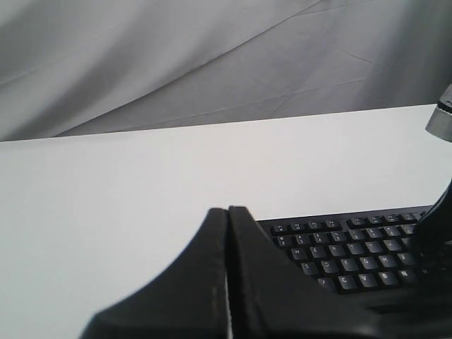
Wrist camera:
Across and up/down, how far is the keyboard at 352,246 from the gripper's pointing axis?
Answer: Right by 12.5 centimetres, then down by 13.6 centimetres.
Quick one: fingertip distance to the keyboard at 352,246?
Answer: Approximately 26.6 centimetres.
